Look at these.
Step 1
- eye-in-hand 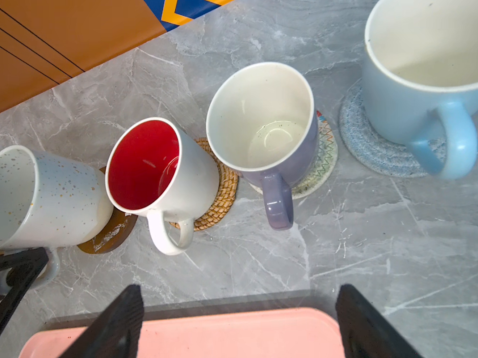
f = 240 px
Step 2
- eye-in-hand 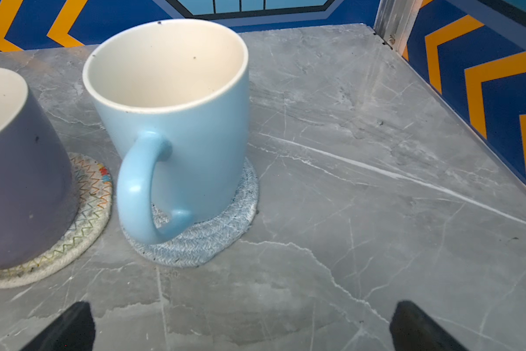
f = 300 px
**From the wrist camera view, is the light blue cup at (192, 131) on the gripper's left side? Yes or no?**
yes

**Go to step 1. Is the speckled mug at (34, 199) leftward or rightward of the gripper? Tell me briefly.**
Left for the speckled mug at (34, 199).

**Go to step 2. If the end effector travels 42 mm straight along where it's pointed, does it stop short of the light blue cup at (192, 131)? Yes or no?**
yes

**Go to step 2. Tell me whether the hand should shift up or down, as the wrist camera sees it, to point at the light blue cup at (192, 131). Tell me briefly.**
That's a move up.

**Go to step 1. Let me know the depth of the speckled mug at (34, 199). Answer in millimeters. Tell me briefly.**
Depth: 205 mm.

